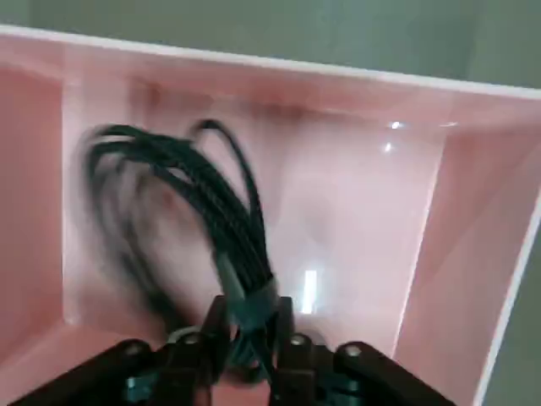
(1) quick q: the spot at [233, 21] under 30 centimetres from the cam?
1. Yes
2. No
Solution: 1
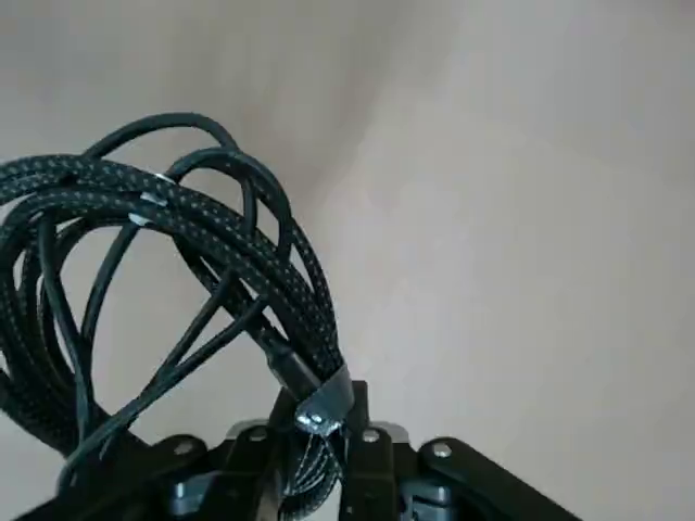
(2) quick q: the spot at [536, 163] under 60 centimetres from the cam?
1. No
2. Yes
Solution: 2
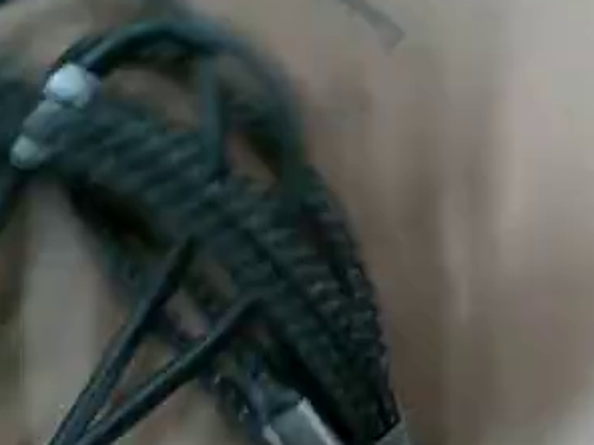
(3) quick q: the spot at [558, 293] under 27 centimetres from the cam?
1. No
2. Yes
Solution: 2
